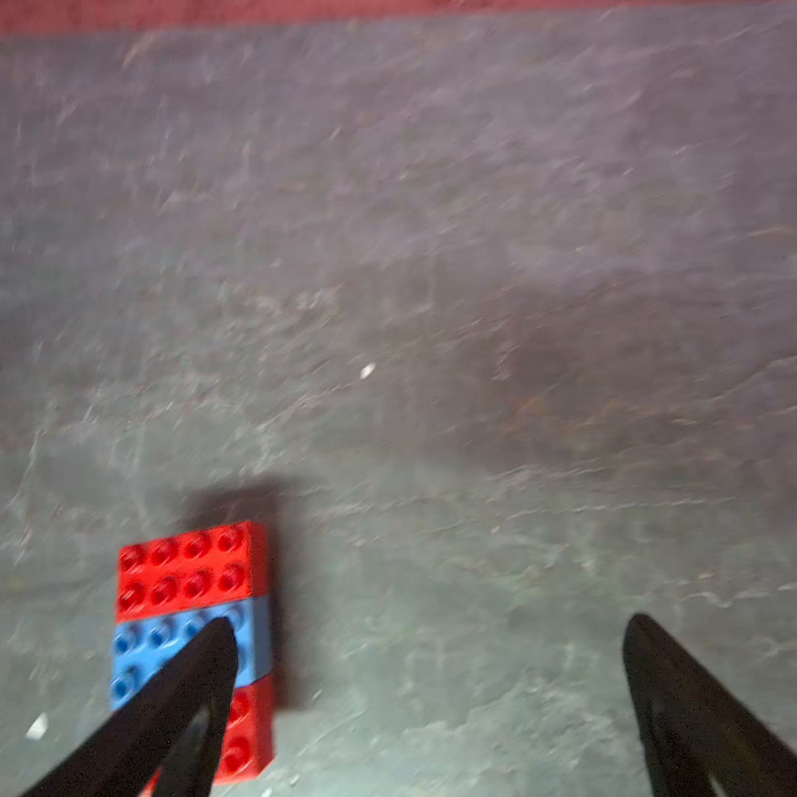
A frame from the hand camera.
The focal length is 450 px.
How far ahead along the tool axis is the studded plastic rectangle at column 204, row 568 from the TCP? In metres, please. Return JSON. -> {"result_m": 0.087}
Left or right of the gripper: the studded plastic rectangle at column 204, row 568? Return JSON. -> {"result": "left"}
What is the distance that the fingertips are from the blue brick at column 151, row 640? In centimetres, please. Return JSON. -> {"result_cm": 16.8}
